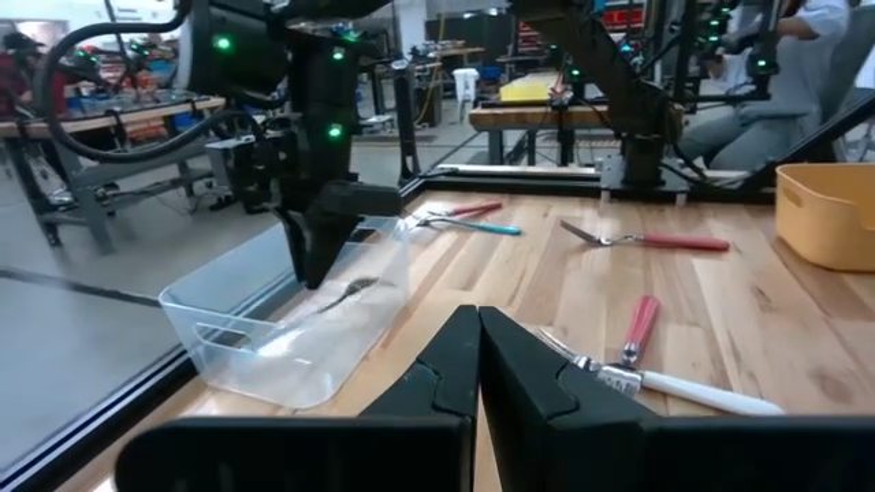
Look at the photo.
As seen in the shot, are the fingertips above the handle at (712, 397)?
Yes.
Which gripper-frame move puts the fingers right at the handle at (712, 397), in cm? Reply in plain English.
I'd say 17.7 cm right, 14.3 cm down and 15.3 cm forward.
